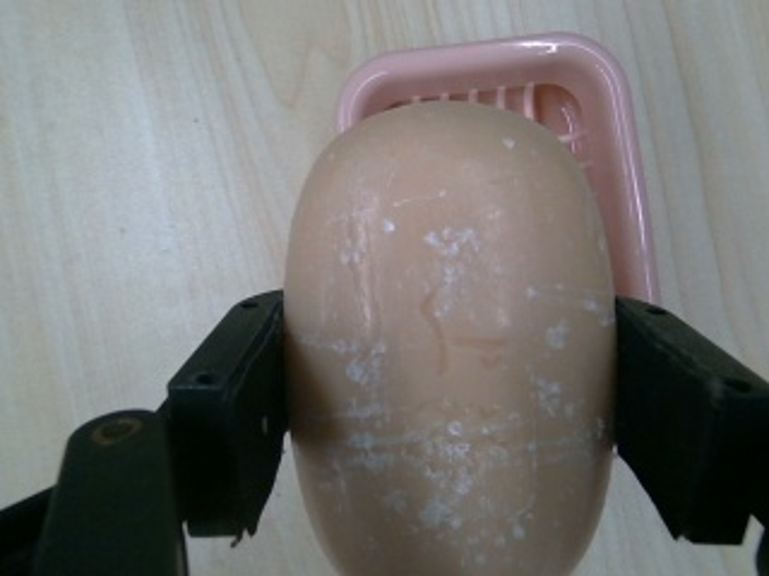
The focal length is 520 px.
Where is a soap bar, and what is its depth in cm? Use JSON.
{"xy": [452, 339], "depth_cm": 7.2}
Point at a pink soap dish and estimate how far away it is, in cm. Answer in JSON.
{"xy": [549, 78], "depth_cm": 15.3}
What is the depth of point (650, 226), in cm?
15.0
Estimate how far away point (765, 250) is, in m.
0.182
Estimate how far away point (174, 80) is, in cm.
18.2
